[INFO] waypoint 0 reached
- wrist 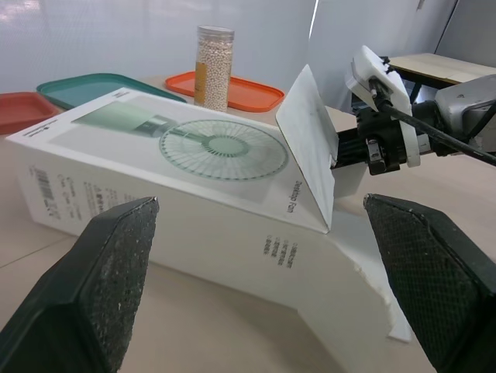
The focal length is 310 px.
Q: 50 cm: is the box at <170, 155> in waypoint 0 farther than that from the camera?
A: No.
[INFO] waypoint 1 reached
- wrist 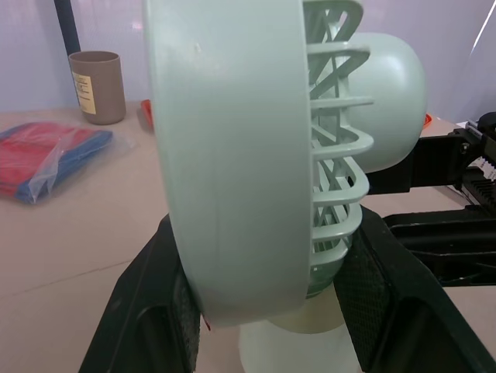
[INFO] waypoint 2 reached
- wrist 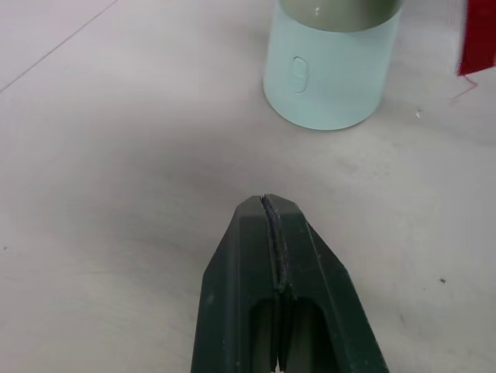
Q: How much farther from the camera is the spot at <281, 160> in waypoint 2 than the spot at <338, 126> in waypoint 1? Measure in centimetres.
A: 10.6
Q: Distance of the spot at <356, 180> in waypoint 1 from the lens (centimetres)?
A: 6.7
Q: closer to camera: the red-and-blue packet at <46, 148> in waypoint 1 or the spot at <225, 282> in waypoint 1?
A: spot at <225, 282> in waypoint 1
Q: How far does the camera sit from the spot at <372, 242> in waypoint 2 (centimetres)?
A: 14.9
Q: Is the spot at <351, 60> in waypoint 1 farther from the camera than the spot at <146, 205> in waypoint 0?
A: No.
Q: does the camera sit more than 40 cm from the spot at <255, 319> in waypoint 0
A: No.
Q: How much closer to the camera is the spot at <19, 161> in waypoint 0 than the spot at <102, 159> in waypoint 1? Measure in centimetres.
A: 18.1
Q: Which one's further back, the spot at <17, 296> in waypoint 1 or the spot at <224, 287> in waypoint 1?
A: spot at <17, 296> in waypoint 1
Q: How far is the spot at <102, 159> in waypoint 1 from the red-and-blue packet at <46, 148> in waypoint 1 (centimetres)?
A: 6.6
